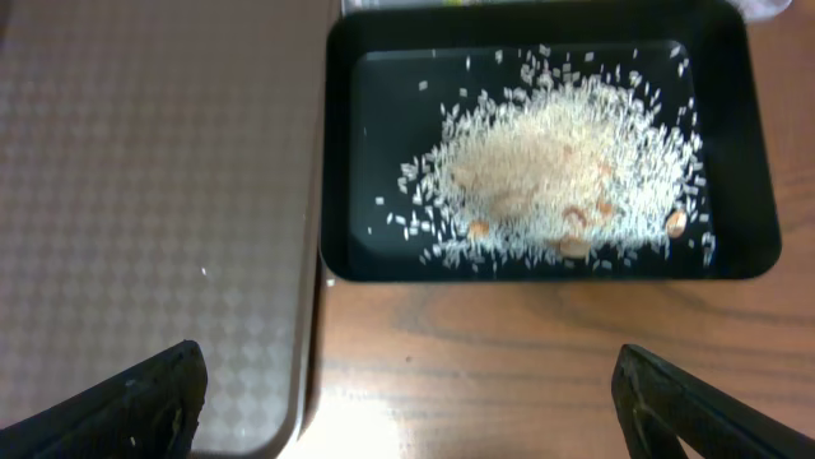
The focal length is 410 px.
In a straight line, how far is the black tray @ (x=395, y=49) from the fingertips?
0.276 metres.
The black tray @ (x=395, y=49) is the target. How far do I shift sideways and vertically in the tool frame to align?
Left by 0.008 metres, up by 0.064 metres.
